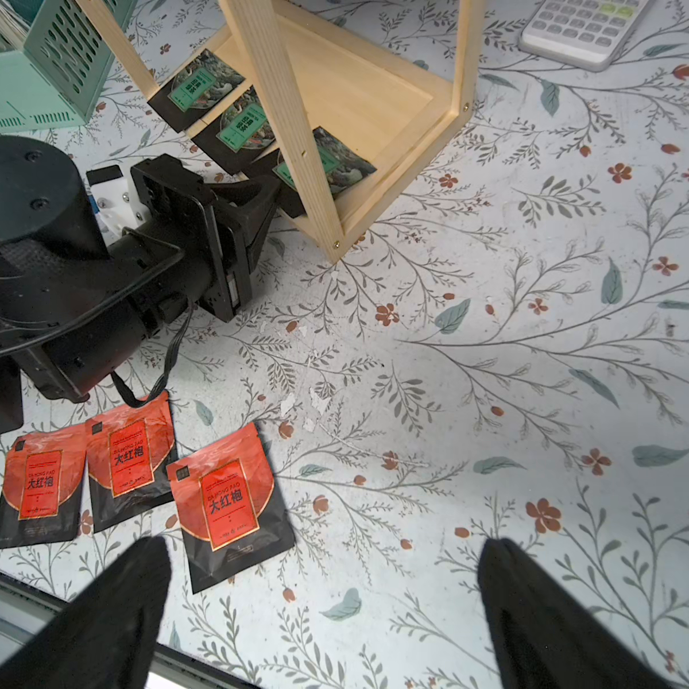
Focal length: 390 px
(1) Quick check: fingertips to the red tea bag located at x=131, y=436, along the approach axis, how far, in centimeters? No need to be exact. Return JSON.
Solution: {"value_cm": 19}
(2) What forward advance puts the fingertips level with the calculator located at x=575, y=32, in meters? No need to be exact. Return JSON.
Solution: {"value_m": 0.36}
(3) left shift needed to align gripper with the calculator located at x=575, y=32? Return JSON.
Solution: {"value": false}
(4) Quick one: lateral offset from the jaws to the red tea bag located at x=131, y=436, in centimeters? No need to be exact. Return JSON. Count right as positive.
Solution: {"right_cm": -17}
